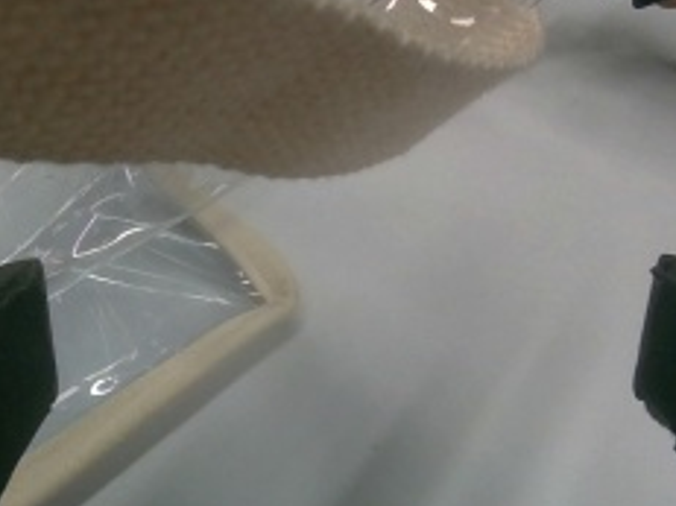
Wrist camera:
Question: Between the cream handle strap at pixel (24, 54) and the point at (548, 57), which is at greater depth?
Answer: the point at (548, 57)

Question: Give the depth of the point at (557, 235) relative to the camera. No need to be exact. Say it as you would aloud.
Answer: twenty-three centimetres

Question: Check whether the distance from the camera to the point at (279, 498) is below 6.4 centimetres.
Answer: no

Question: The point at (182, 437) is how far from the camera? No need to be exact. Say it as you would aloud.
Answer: fifteen centimetres

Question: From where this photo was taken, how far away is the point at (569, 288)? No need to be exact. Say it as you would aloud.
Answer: twenty-two centimetres

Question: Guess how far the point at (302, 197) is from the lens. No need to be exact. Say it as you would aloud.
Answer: twenty-one centimetres

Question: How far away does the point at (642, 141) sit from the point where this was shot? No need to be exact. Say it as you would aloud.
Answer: twenty-nine centimetres

